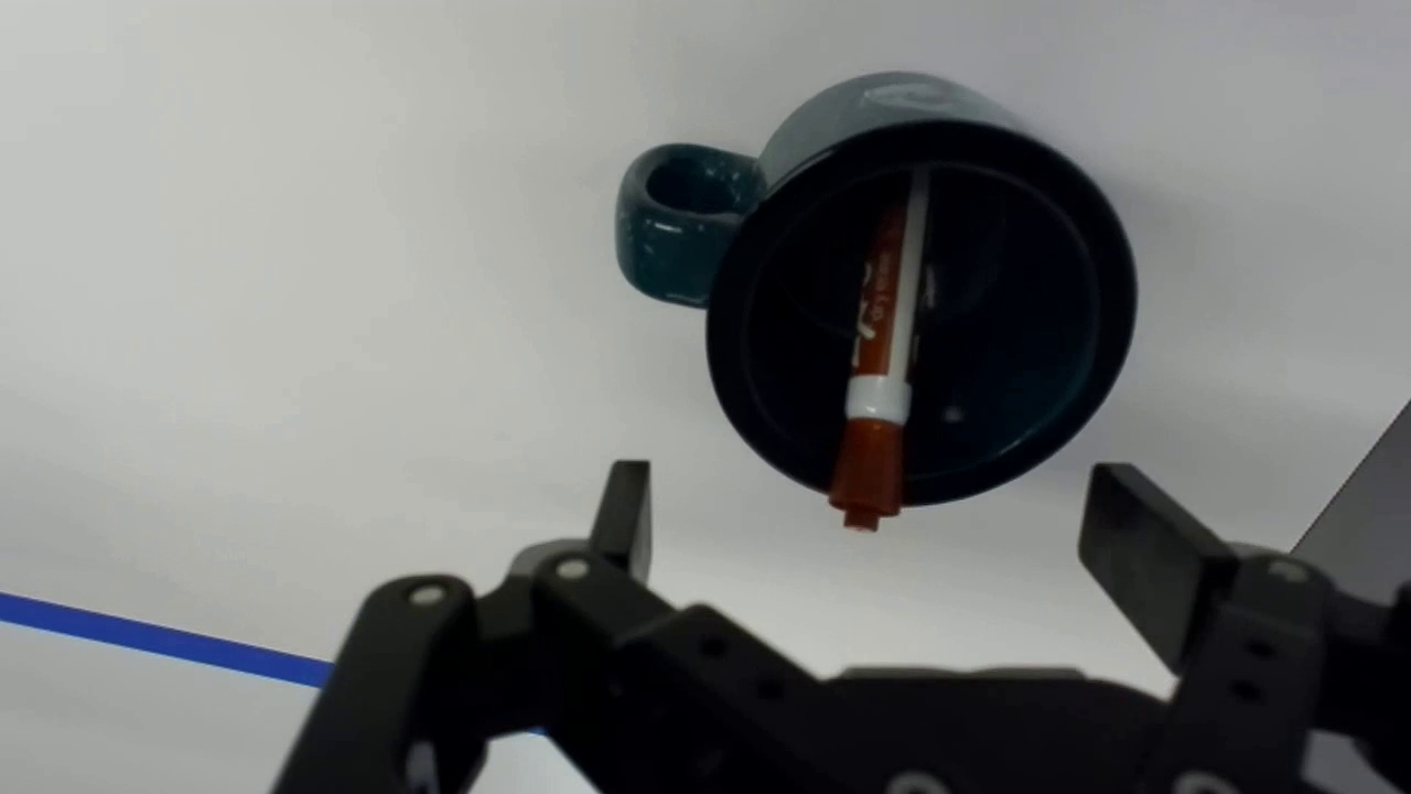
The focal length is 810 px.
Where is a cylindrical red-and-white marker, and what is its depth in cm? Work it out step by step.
Location: (864, 494)
Opposite edges: (861, 529), (902, 201)
Apparent size = √((902 − 861)² + (529 − 201)²) = 331 px
Real size ≈ 9.5 cm
Depth = focal length × real size ÷ apparent size = 810 × 9.5 ÷ 331 = 23.2 cm
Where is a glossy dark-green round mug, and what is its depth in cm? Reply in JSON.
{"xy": [746, 227], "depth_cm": 19.6}
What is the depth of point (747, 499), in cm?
34.6
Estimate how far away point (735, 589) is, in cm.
37.6
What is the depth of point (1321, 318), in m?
0.279
